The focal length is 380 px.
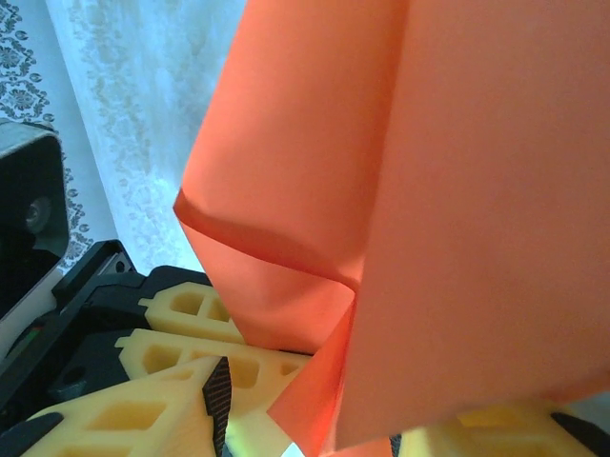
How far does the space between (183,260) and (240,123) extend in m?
0.232

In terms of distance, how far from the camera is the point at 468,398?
2.77 inches

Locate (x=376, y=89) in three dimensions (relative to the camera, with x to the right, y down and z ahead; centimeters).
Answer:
(1.4, -2.8, 7.2)

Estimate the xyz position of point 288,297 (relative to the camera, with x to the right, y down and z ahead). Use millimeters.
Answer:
(-5, 18, 101)

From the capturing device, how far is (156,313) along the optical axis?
12.1 cm

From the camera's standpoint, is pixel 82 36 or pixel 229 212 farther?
pixel 82 36

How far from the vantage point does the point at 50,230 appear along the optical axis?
0.109 m

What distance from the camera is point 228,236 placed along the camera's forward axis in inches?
3.70

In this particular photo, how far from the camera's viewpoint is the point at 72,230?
0.608 meters

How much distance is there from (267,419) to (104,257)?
0.098 meters

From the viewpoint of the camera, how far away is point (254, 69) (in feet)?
0.247

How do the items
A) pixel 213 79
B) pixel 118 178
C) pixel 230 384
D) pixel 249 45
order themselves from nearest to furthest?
pixel 249 45, pixel 230 384, pixel 213 79, pixel 118 178

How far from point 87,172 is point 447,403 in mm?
672

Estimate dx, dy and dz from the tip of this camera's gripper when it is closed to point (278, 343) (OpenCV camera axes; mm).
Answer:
(-9, -1, 23)

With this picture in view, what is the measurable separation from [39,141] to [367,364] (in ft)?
0.315

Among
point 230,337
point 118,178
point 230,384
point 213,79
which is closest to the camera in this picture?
point 230,384

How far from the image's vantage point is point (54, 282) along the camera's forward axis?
131 millimetres

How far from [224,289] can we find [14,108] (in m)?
0.643

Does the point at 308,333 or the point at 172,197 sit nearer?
the point at 308,333

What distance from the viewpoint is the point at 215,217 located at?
3.67 inches

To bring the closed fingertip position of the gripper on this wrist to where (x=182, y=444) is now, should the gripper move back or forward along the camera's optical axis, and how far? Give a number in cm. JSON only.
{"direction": "back", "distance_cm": 3.0}

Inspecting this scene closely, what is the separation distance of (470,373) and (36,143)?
11.3 centimetres

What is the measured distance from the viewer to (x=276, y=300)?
10.3 cm

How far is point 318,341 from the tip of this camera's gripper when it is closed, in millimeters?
20

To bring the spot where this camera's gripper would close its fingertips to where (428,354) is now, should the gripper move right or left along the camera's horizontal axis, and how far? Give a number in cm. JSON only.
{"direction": "right", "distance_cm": 2.3}

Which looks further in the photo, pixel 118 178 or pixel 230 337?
pixel 118 178

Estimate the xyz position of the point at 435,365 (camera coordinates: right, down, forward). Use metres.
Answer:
(0.025, 0.025, 0.071)
